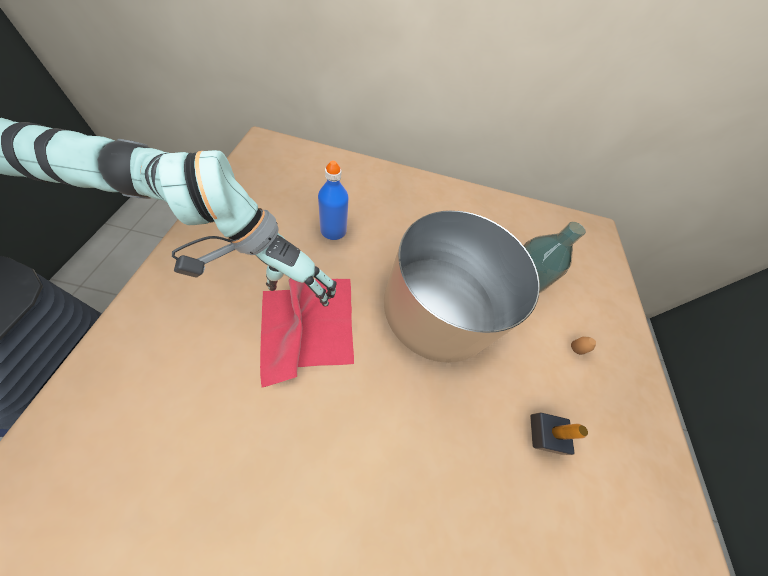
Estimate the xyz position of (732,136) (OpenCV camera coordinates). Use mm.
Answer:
(1086, -472, 883)

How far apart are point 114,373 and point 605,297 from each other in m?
1.078

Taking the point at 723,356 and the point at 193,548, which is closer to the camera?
the point at 193,548

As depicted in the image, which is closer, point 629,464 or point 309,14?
point 629,464

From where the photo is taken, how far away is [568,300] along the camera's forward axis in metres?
0.716

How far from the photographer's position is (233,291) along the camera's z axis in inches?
23.35

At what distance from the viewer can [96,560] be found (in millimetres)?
375

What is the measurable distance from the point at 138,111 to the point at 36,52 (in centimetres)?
33.7

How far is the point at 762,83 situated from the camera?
770 mm

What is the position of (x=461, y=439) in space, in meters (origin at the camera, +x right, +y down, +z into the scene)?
(0.141, 0.276, 0.516)

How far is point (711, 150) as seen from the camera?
3.037ft

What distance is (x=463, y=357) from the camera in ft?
1.848

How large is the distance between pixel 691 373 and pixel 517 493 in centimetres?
166.6

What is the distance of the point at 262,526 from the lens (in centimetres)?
41.7

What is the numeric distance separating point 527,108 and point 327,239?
0.799 metres

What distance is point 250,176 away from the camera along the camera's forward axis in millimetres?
765

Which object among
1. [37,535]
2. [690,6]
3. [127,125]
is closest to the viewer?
[37,535]

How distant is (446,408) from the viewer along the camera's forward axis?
1.770 ft

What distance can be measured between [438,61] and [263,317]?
2.967ft

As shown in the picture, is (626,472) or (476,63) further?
(476,63)

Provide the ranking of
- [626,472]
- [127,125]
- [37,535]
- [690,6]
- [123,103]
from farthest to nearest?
[127,125] > [123,103] > [690,6] > [626,472] > [37,535]

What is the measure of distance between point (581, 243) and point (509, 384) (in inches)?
20.54

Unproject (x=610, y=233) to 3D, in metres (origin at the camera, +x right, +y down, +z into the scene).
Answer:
(0.698, -0.168, 0.872)
